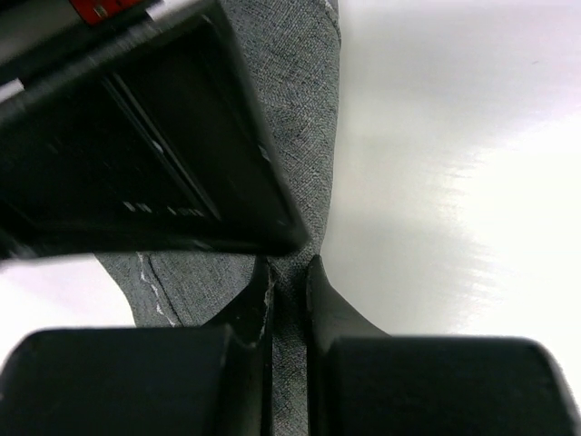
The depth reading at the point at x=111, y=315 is 8.2 in.
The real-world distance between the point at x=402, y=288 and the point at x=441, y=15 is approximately 4.5 in.
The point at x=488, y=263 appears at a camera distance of 5.5 in.
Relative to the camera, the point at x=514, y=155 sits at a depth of 5.4 in.
